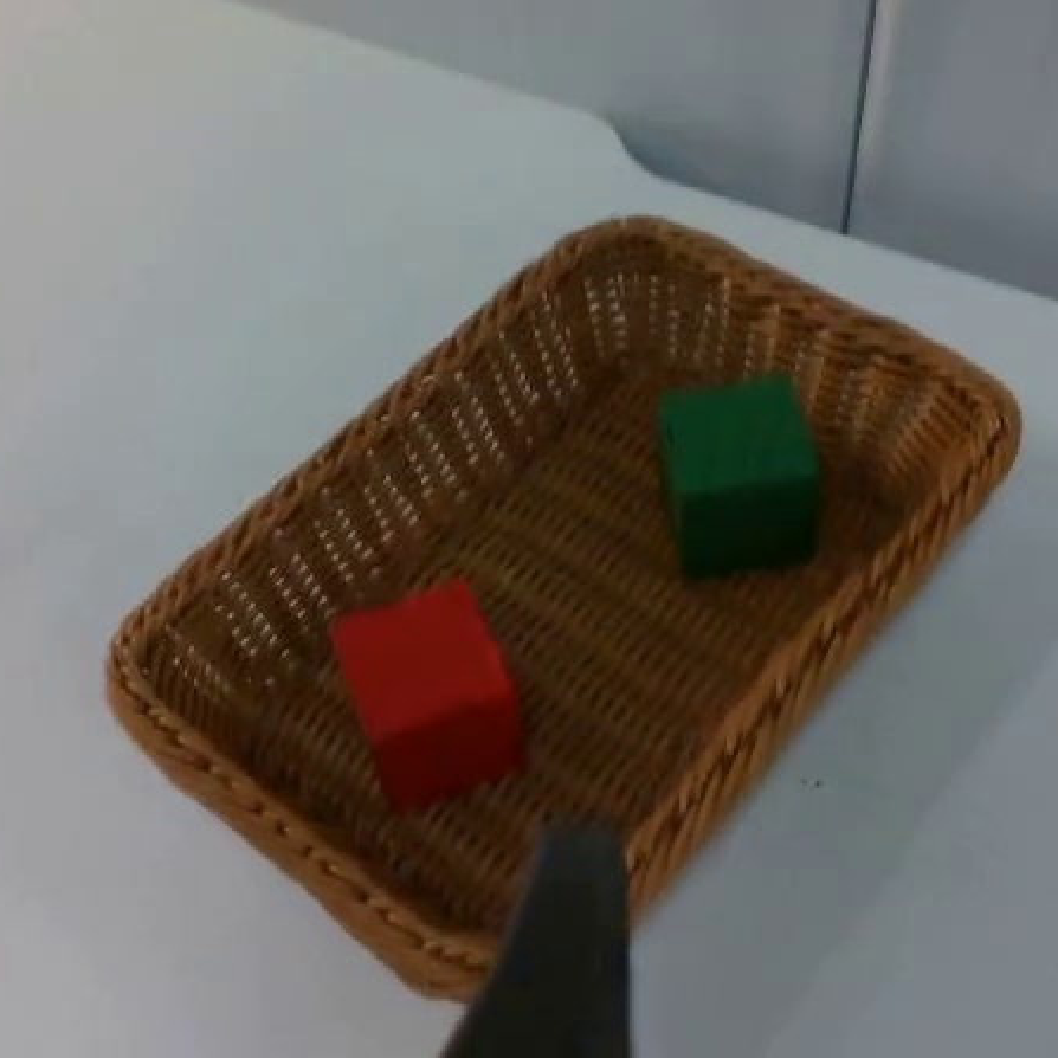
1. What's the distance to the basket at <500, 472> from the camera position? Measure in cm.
About 56.7 centimetres
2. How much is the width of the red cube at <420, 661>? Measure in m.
About 0.046 metres
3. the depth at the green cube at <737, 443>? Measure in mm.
About 499 millimetres
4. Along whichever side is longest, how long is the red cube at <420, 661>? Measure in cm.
About 6.7 centimetres
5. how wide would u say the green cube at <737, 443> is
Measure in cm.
About 5.1 centimetres
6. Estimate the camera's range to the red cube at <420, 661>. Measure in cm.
About 45.7 centimetres
